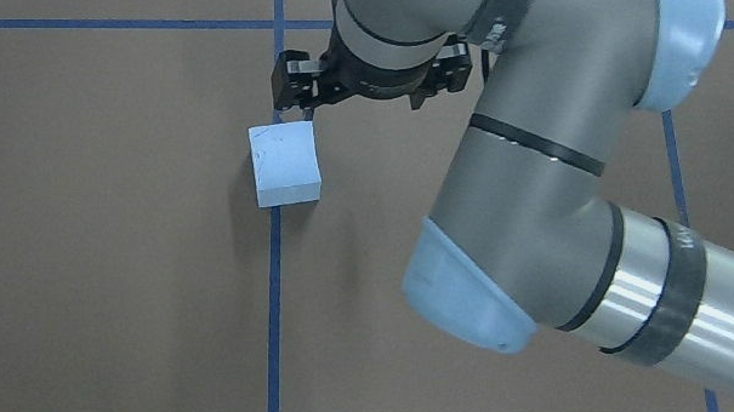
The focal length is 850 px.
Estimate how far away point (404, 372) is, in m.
0.773
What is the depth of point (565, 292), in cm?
43.3
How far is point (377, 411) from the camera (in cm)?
76.4
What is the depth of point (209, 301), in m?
0.796
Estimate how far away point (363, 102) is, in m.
0.869
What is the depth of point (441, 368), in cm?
78.1
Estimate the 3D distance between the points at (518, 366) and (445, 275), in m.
0.392
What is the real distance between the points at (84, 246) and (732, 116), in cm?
66.1
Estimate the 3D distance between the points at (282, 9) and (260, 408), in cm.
40.5
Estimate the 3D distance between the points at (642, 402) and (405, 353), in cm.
21.6
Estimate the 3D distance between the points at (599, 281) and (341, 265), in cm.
39.8
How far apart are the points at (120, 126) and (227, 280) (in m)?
0.192
